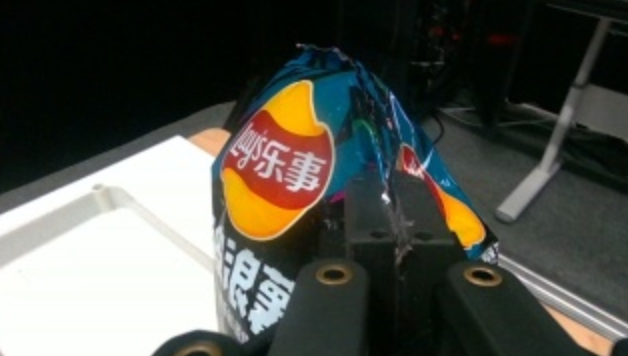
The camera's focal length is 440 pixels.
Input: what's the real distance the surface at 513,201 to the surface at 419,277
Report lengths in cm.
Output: Looks like 156.2 centimeters.
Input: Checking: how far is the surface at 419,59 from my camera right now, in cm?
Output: 177.3 centimeters from the camera.
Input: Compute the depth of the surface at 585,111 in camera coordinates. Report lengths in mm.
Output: Roughly 1470 millimeters from the viewpoint.
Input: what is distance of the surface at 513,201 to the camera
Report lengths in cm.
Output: 148.5 centimeters from the camera.
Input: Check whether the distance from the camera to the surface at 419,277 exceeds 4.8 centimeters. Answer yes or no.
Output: yes
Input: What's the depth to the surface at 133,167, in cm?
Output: That's 64.7 centimeters.
